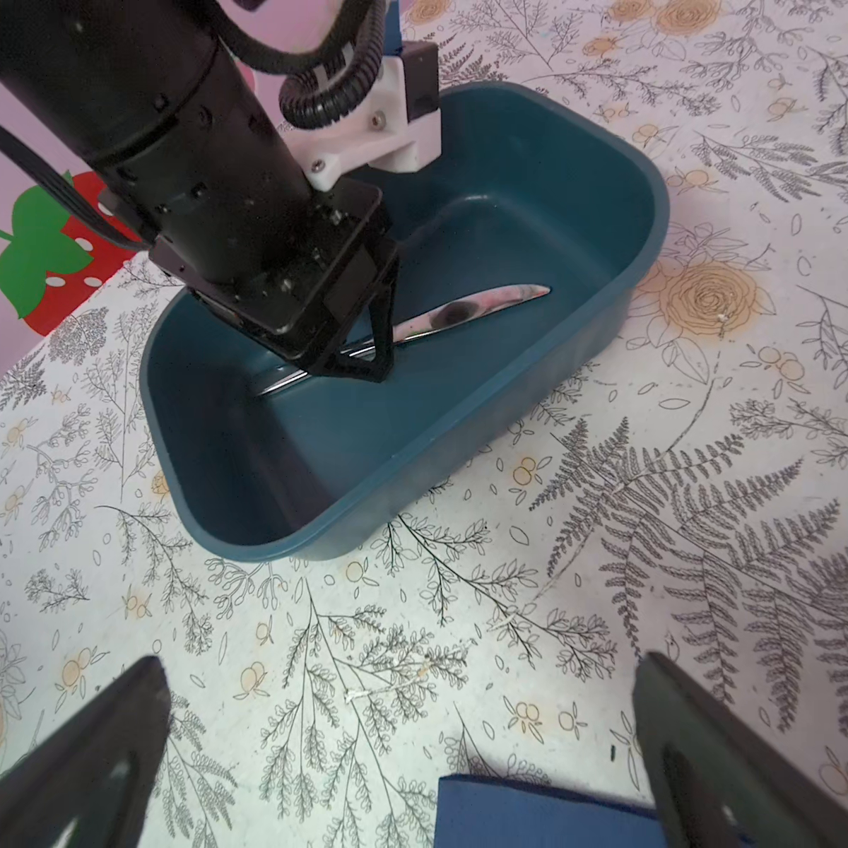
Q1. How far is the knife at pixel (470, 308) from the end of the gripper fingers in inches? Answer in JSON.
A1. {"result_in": 8.4}

